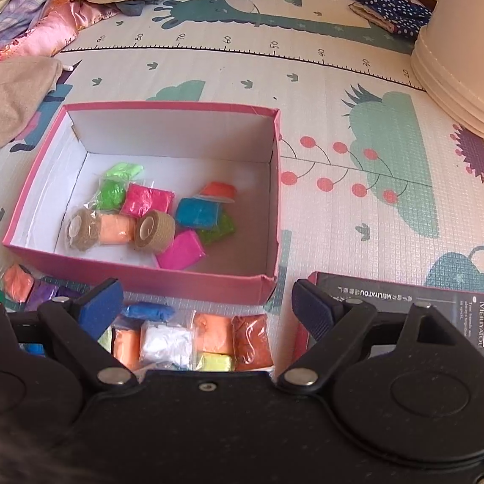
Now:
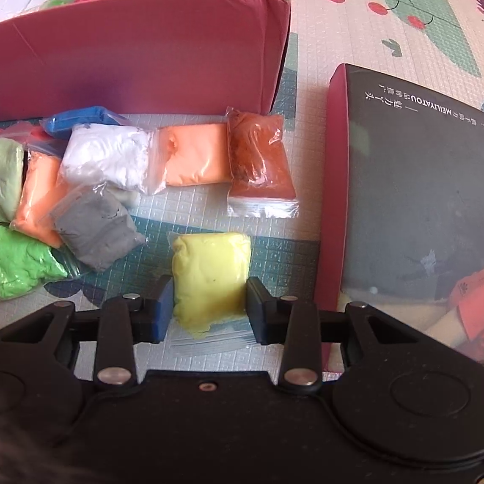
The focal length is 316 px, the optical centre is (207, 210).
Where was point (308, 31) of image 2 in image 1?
[299, 227]
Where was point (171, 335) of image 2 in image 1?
hidden
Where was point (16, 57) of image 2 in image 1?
[104, 272]
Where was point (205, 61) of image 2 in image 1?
[227, 292]
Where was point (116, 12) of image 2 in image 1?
[178, 276]
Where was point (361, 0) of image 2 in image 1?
[346, 183]
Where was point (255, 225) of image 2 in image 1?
hidden
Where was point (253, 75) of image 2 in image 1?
[254, 296]
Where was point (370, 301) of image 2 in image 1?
hidden
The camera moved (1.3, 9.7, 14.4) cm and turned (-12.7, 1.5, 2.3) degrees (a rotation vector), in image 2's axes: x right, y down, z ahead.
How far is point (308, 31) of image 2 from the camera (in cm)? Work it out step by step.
In image 1: (299, 227)
Lens distortion: too large to triangulate
Estimated depth: about 24.8 cm
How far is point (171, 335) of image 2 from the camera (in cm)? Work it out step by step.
In image 1: hidden, so can't triangulate
Estimated depth: about 18.5 cm
